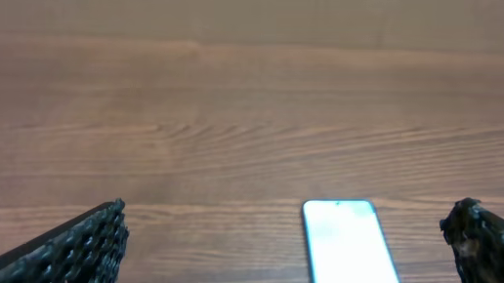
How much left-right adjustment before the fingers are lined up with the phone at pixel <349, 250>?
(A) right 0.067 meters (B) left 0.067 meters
A
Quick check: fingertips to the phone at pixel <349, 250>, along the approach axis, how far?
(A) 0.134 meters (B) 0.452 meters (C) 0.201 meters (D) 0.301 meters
A
